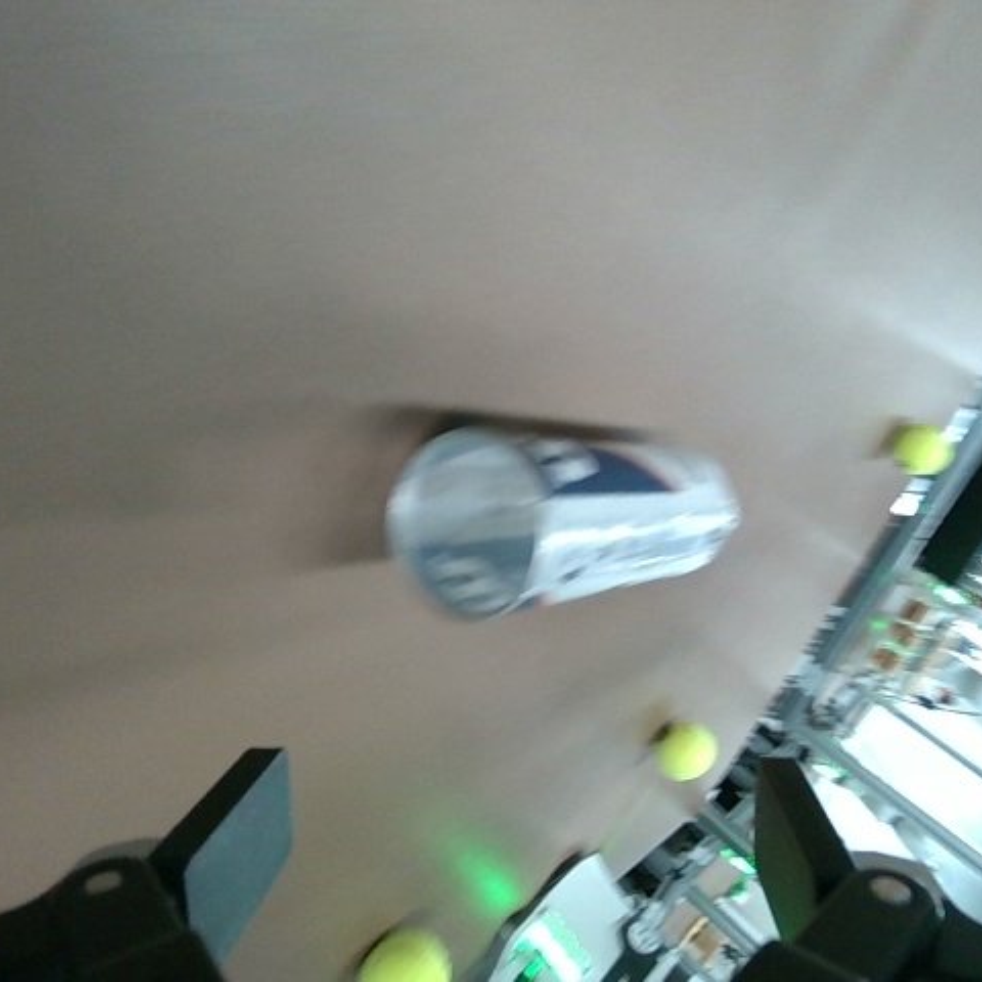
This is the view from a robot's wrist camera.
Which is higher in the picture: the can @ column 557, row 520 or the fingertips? The can @ column 557, row 520.
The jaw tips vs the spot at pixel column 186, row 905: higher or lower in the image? Higher.
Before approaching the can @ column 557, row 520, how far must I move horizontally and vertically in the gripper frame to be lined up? 0.4 centimeters right and 4.2 centimeters up.
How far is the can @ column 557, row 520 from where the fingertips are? 14.8 centimeters.
